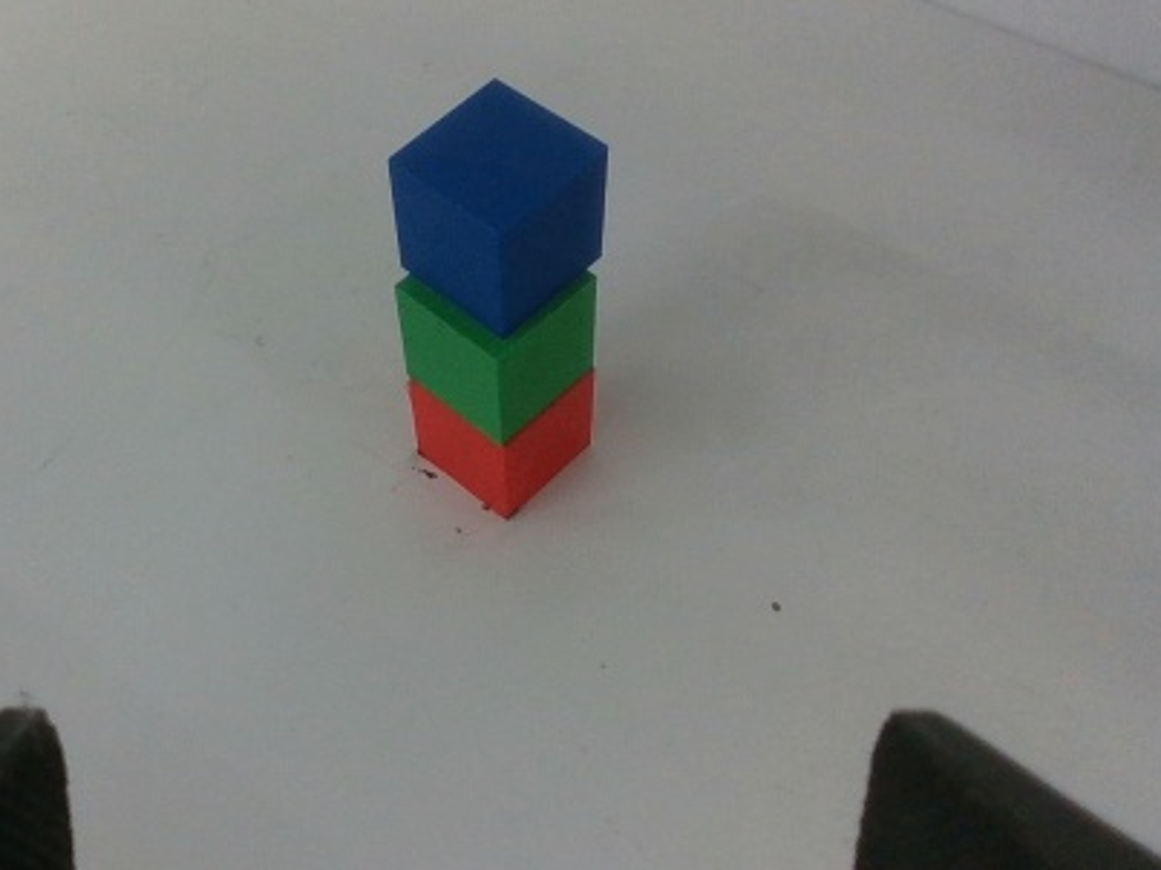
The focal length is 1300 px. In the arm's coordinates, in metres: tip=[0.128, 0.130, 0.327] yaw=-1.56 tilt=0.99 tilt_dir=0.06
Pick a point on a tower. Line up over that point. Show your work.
Tower: at (496, 292)
Where the gripper would land: below the image
Offset right in the image ≈ 0.013 m
Offset up in the image ≈ 0.239 m
Image right, in the arm's axes = (cos(yaw), sin(yaw)) = (cos(-1.56), sin(-1.56)) = (0.011, -1.000)
Image up, in the arm's axes = (-sin(yaw), cos(yaw)) = (1.000, 0.011)
Move = offset right · image right + offset up · image up = 0.013 · (0.011, -1.000) + 0.239 · (1.000, 0.011) = (0.239, -0.010) m
New position = tip + move = (0.128, 0.130) + (0.239, -0.010) = (0.367, 0.120) m
Length of the move = √(0.239² + (-0.010)²) = 0.239 m
Lined up before the move (within 0.02 m)? 0.239 ≥ 0.02, so no
